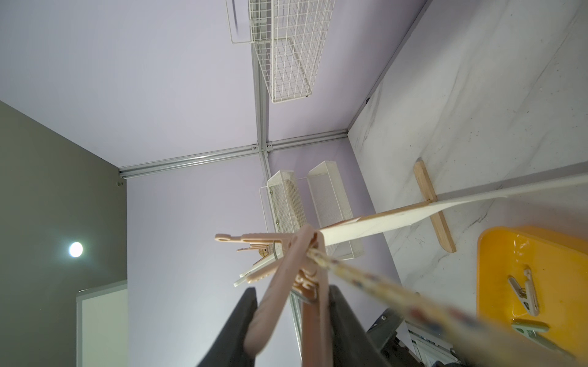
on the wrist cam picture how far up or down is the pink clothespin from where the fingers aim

Up by 1.5 centimetres.

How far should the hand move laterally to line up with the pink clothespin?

Right by 0.2 centimetres.

